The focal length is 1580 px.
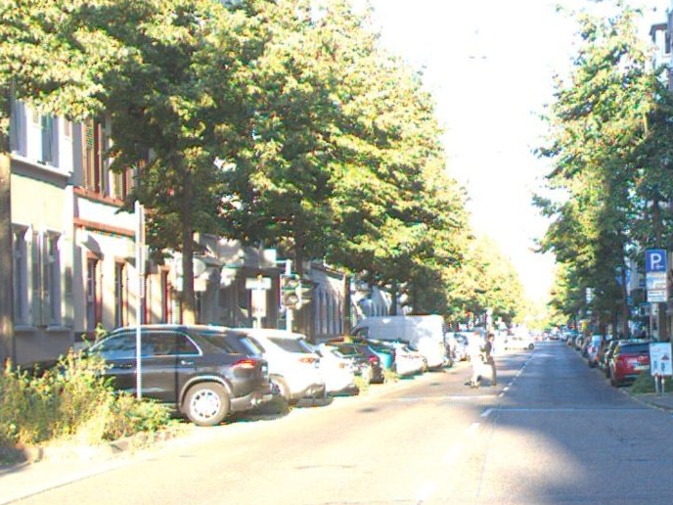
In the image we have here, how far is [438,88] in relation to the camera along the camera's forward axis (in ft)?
163

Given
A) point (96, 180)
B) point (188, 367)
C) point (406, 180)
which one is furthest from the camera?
point (406, 180)

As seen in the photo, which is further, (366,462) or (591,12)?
(591,12)

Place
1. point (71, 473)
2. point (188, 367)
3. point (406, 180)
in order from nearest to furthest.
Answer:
point (71, 473) < point (188, 367) < point (406, 180)

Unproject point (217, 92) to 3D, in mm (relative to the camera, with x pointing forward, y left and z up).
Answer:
(32702, 2336, 3056)

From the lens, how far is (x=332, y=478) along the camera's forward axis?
17.2 m

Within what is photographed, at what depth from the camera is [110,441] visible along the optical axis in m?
21.9

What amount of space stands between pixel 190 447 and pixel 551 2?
2641 cm

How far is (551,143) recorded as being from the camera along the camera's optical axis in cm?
4621

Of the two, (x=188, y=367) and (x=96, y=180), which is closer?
(x=188, y=367)

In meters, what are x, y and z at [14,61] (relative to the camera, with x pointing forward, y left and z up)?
(22.58, 4.32, 2.46)

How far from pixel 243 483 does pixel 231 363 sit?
41.1 ft

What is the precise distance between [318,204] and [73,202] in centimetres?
796

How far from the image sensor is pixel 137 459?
67.7 feet

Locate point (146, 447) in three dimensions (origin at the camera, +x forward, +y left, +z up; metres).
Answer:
(22.98, 2.68, -2.65)

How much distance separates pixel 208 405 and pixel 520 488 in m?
14.6

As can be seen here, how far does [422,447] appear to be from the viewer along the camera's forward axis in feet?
70.1

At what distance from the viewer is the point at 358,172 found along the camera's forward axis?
4873 cm

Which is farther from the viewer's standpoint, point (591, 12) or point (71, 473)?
point (591, 12)

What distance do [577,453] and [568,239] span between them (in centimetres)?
4847

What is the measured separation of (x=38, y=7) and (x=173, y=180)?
15.1m

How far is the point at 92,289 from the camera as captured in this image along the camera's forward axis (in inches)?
1785

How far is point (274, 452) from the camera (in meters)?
21.3
